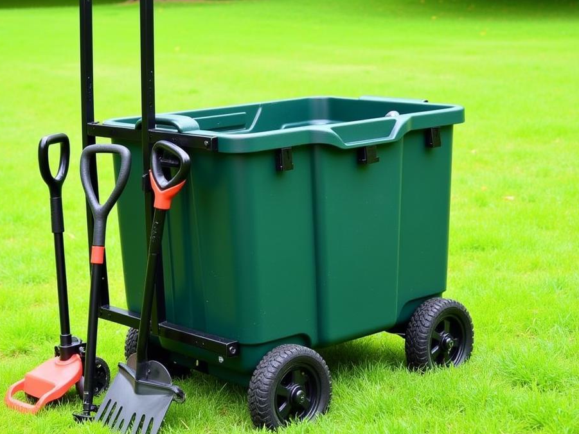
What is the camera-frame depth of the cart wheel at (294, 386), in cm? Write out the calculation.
Opposite edges: (285, 344), (285, 426)
Actual size across the line of sight ≈ 27.1 cm
Size in the image = 426 − 344 = 82 px
Focal length ≈ 1000 px
Distance = focal length × actual size / size in the image = 1000 × 27.1 / 82 = 330.5 cm
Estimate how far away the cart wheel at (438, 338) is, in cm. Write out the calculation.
Opposite edges: (438, 297), (438, 367)
Actual size across the line of sight ≈ 26.8 cm
Size in the image = 367 − 297 = 70 px
Distance = focal length × actual size / size in the image = 1000 × 26.8 / 70 = 382.9 cm
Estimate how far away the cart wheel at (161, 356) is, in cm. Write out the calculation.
Opposite edges: (127, 332), (187, 377)
Actual size across the line of sight ≈ 28.5 cm
Size in the image = √((187 − 127)² + (377 − 332)²) = 75 px
Distance = focal length × actual size / size in the image = 1000 × 28.5 / 75 = 380.0 cm
